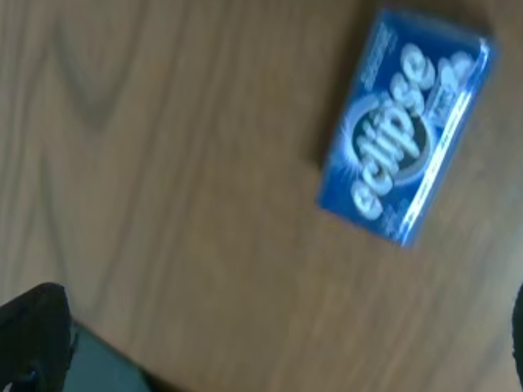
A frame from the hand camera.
<question>how much to move the arm left or right and up or down so it lines up with the blue packet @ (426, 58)
(A) 0.04 m to the left; 0.03 m down
(B) 0.04 m to the left; 0.03 m up
(C) 0.04 m to the right; 0.03 m down
(D) 0.04 m to the right; 0.03 m up</question>
<answer>(D)</answer>
<question>Forward gap along the gripper's axis between gripper tips and the blue packet?
(A) 0.08 m
(B) 0.06 m
(C) 0.04 m
(D) 0.13 m</question>
<answer>(A)</answer>
